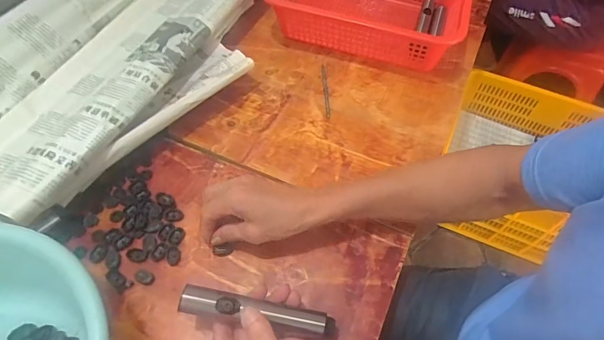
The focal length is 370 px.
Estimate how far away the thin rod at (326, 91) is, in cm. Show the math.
Endpoints: (323, 64), (329, 118)
Physical span ≈ 8.7 cm
Span in pixels = sqrt((329 - 323)^2 + (118 - 64)^2) = 54 px
Depth = focal length * physical span / span in pixels = 370 * 8.7 / 54 = 59.6 cm
